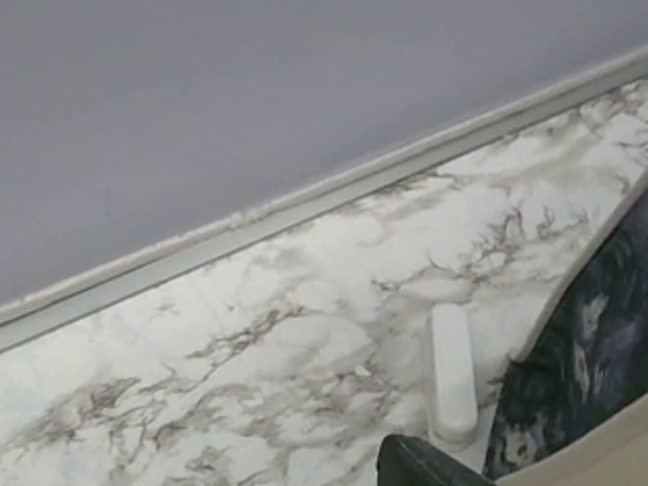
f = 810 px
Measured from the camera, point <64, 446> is 21.9 inches away.
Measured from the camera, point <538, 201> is 28.9 inches away.
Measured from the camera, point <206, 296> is 25.5 inches away.
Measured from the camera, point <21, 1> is 18.1 inches away.
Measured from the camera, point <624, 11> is 32.1 inches away.
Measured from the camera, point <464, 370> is 22.9 inches away.
